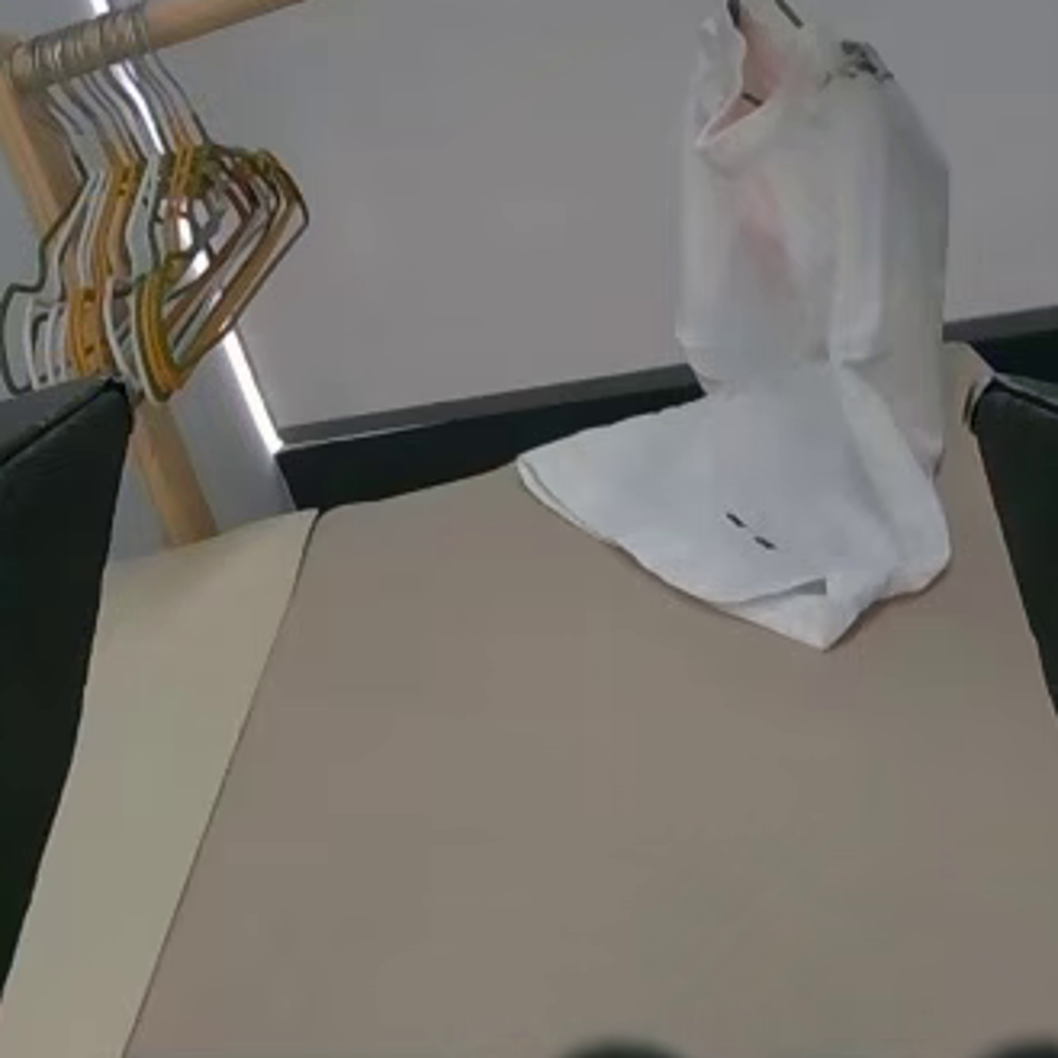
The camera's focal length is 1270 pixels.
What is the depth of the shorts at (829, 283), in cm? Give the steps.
Real size ≈ 24.6 cm
Endpoints: (696, 600), (908, 96)
Size in the image = √((908 - 696)² + (600 - 96)²) = 547 px
Depth = focal length × real size / size in the image = 1270 × 24.6 / 547 = 57.1 cm
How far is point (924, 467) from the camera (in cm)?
58.3
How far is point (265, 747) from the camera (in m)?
0.556
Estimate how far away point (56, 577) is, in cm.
8.4
